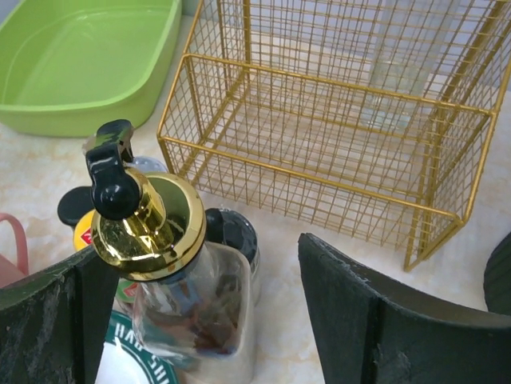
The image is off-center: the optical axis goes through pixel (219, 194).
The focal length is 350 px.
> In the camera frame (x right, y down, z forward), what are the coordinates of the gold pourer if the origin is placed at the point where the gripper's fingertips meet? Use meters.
(-0.014, -0.013, -0.057)
